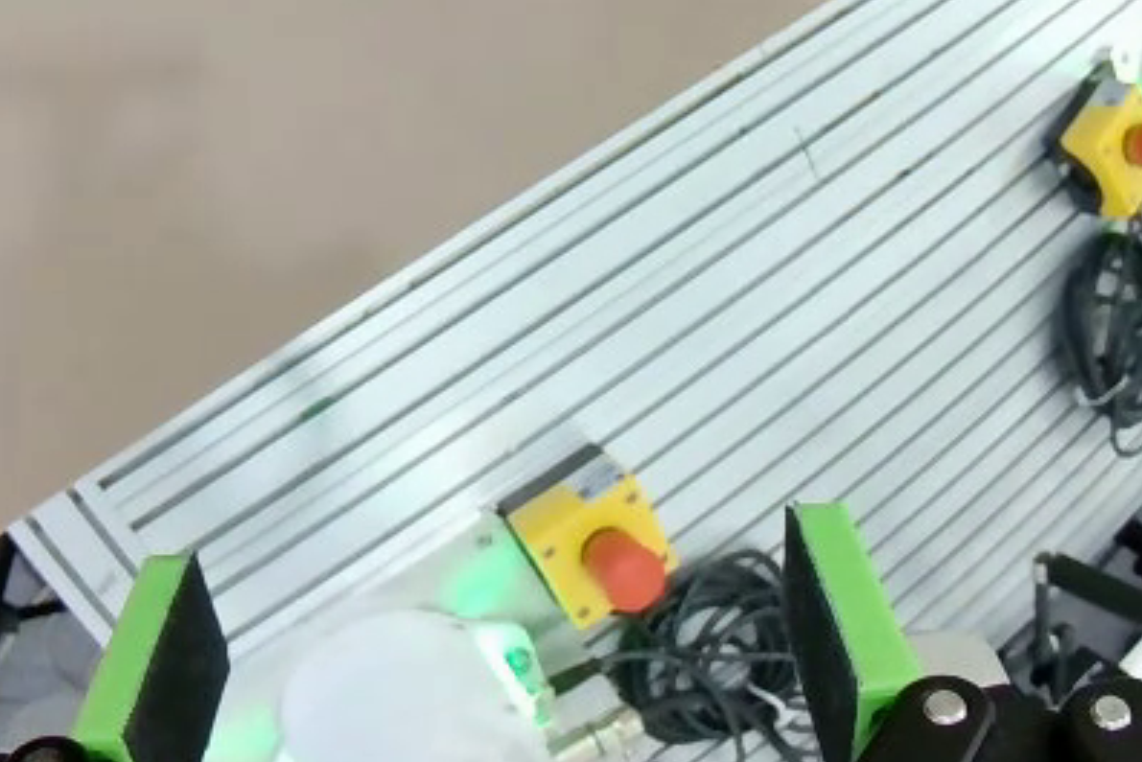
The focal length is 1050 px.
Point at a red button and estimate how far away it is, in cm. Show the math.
Location: (631, 573)
Edge pixels: (602, 531), (651, 602)
Apparent size = √((651 - 602)² + (602 - 531)²) = 86 px
Actual size ≈ 4.9 cm
Depth = focal length · actual size / apparent size = 1050 · 4.9 / 86 = 59.8 cm
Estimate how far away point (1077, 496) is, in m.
0.799
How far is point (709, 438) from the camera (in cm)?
66.3
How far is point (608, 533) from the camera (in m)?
0.572
